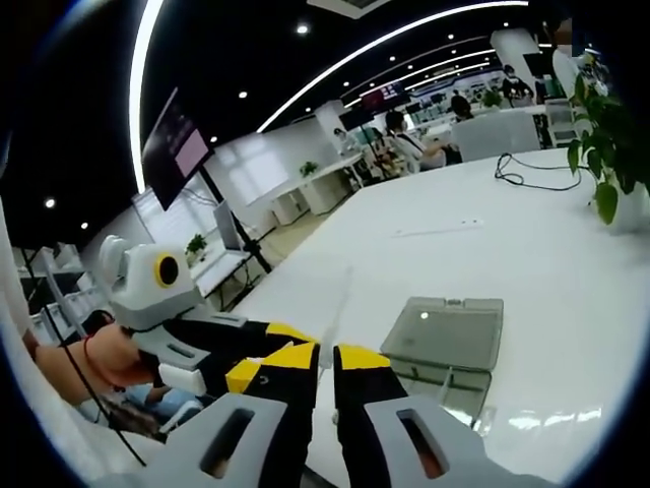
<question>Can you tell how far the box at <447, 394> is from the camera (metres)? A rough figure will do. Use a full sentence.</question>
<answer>In camera coordinates, the box at <447, 394> has a depth of 0.19 metres.</answer>
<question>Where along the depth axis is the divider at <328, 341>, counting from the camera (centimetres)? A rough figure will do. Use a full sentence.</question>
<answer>The divider at <328, 341> is at a depth of 39 centimetres.</answer>
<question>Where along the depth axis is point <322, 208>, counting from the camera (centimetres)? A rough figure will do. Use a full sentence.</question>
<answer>The z-distance from the camera to point <322, 208> is 408 centimetres.</answer>
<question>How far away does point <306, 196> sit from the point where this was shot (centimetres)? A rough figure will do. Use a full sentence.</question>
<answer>The depth of point <306, 196> is 415 centimetres.</answer>
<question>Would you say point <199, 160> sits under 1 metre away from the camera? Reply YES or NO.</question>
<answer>YES</answer>
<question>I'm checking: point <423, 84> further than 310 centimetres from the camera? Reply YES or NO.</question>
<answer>YES</answer>
